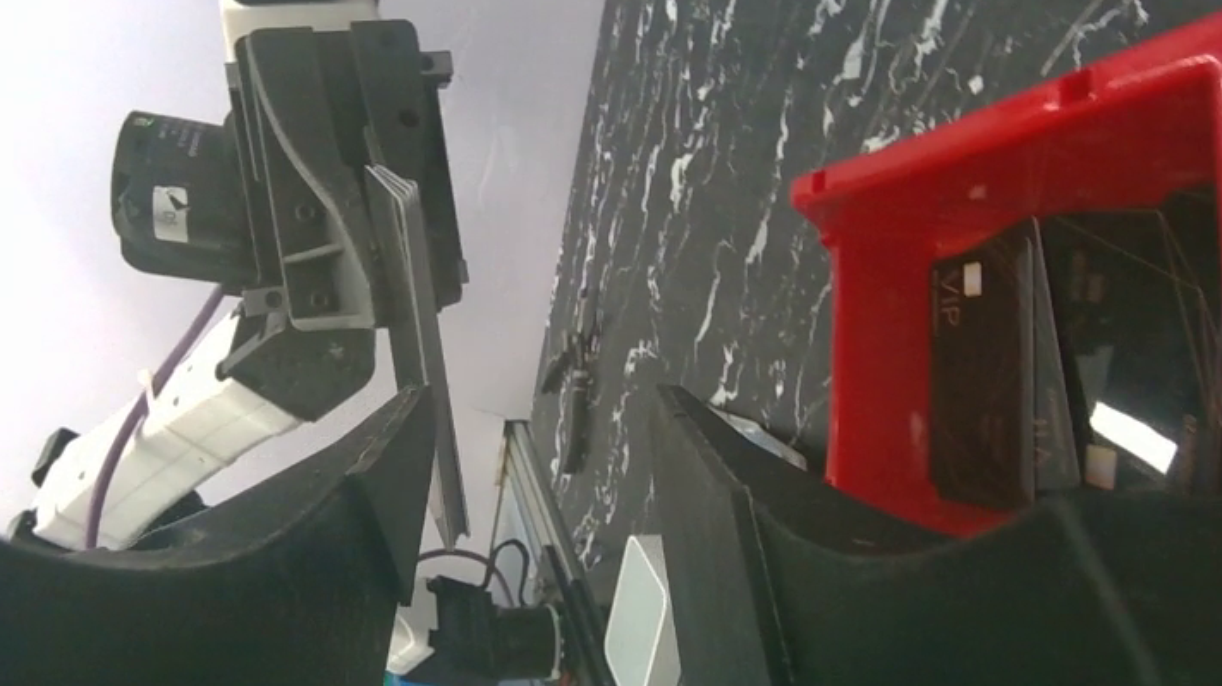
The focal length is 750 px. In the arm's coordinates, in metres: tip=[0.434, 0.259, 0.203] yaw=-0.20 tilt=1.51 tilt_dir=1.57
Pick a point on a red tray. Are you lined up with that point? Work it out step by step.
Red tray: at (1154, 124)
Going straight down, the gripper lands at: (1157, 462)
Offset right in the picture ≈ 0.059 m
Offset up in the picture ≈ 0.053 m
Picture right, in the arm's axes = (cos(yaw), sin(yaw)) = (cos(-0.20), sin(-0.20)) = (0.980, -0.199)
Picture up, in the arm's axes = (-sin(yaw), cos(yaw)) = (0.199, 0.980)
Move = offset right × picture right + offset up × picture up = 0.059 × (0.980, -0.199) + 0.053 × (0.199, 0.980) = (0.068, 0.040) m
New position = tip + move = (0.434, 0.259) + (0.068, 0.040) = (0.502, 0.299) m
Distance to move = √(0.068² + 0.040²) = 0.079 m
Lined up (within 0.02 m)? 0.079 ≥ 0.02, so no
